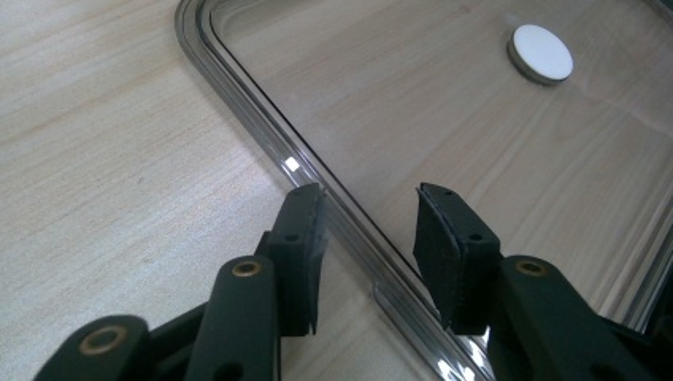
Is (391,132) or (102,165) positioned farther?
(391,132)

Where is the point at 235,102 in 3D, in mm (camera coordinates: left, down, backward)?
(38, -33, -128)

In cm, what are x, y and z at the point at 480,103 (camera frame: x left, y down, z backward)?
(-6.8, -4.1, -16.4)

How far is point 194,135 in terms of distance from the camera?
0.390ft

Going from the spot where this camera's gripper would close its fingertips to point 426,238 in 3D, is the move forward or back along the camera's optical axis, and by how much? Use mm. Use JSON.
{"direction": "back", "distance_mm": 26}

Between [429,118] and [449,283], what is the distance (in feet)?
0.31

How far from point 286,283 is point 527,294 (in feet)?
0.14

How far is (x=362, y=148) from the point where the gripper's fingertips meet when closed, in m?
0.03

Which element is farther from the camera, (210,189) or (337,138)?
(337,138)

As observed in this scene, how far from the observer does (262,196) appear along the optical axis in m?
0.12

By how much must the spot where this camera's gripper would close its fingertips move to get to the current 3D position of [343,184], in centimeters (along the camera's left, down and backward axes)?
(0.7, -1.0, -1.5)

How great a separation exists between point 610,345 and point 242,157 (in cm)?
10.8

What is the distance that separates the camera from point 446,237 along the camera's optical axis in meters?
0.08

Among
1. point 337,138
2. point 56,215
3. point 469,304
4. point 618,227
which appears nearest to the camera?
point 469,304

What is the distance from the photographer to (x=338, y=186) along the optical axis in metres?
0.13

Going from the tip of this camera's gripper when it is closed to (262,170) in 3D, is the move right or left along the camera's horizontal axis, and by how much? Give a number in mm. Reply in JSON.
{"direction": "left", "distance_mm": 36}

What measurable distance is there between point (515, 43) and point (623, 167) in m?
0.09

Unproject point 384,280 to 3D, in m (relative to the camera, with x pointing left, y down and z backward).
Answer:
(-0.017, 0.031, -0.119)

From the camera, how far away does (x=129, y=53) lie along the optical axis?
0.12 meters

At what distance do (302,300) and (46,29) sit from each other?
13.0cm

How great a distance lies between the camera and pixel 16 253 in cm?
9.3

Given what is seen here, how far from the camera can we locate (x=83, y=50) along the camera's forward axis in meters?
0.12

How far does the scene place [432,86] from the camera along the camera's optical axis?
159 mm

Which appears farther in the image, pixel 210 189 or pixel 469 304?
pixel 210 189

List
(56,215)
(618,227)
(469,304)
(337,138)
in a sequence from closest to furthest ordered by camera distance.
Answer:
1. (469,304)
2. (56,215)
3. (337,138)
4. (618,227)

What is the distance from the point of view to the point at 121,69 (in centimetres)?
12.0
